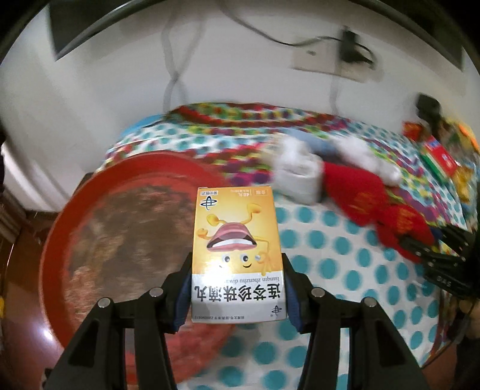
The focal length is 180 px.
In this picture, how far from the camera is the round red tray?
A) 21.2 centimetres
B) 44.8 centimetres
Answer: A
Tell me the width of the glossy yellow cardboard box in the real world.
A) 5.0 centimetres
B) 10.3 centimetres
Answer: A
